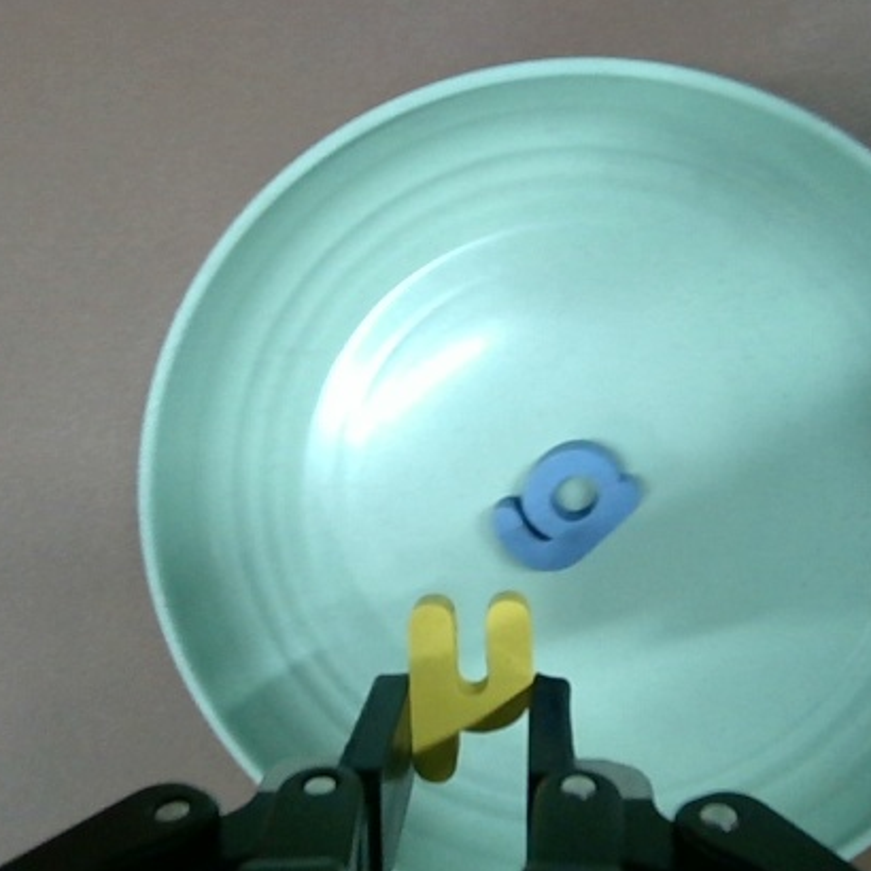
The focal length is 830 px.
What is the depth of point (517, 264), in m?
0.193
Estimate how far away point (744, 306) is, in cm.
18.9
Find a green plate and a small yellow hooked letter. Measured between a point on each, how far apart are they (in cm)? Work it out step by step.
Green plate: at (634, 258), depth: about 18.9 cm
Small yellow hooked letter: at (451, 706), depth: about 14.7 cm
Gap across the image: about 9.7 cm
Depth gap = 18.9 - 14.7 = 4.2 cm
Straight-line distance = sqrt(gap across the image^2 + depth gap^2) = sqrt(9.7^2 + 4.2^2) = 10.6 cm
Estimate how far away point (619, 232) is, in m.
0.188
